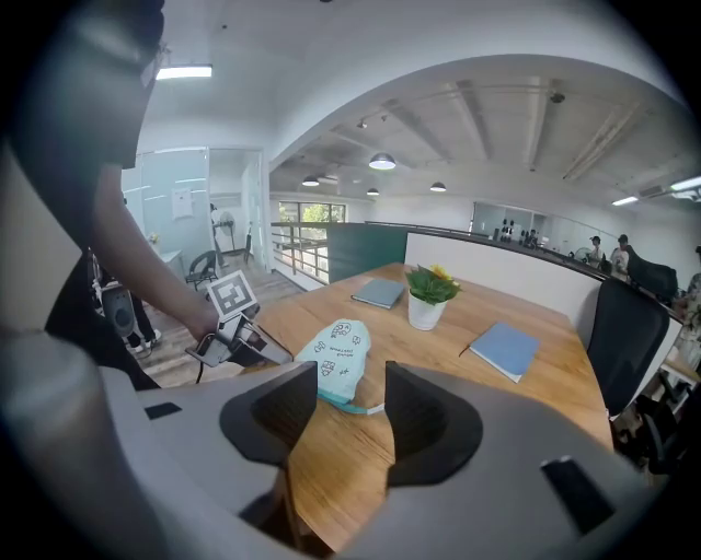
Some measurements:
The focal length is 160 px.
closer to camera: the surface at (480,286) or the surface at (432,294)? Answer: the surface at (432,294)
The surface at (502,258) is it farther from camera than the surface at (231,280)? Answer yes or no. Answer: yes
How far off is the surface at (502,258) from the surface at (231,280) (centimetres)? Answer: roughly 99.6 cm
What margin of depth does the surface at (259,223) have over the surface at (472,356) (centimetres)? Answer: roughly 250.1 cm
